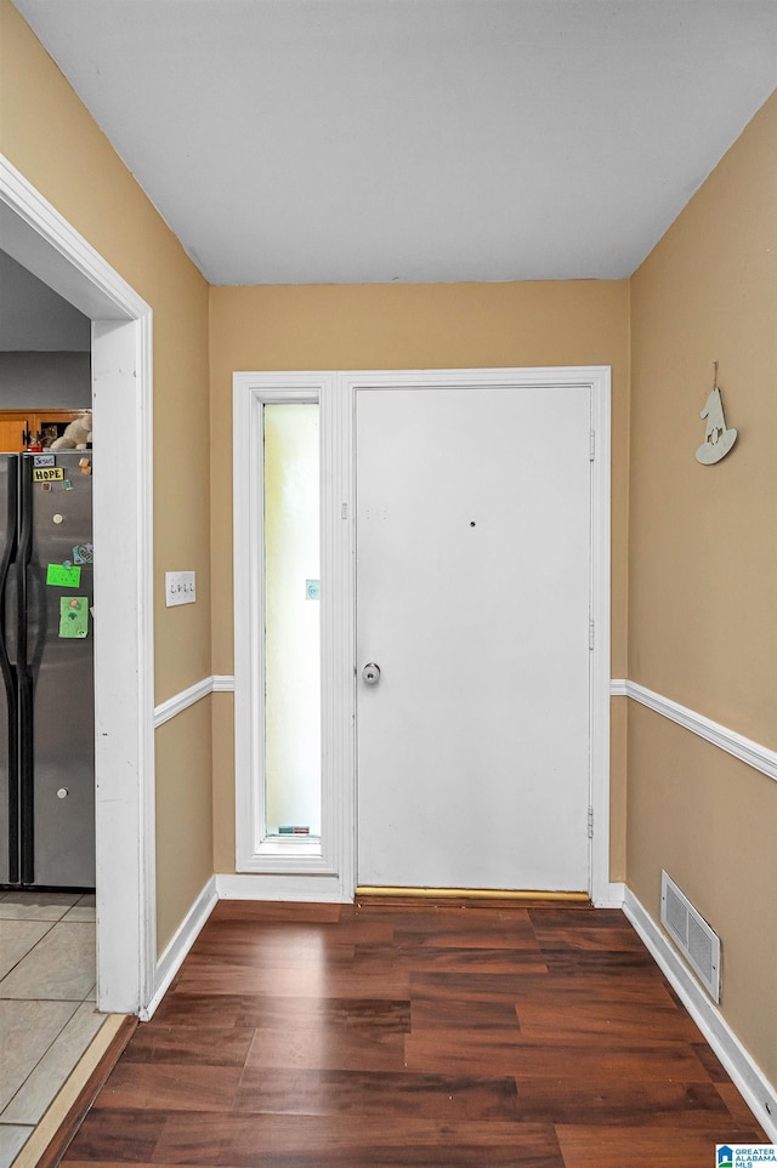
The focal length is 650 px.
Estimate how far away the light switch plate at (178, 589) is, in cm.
223.2
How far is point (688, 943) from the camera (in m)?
1.95
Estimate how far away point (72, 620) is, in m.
2.54
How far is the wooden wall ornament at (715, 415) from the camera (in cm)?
181.1
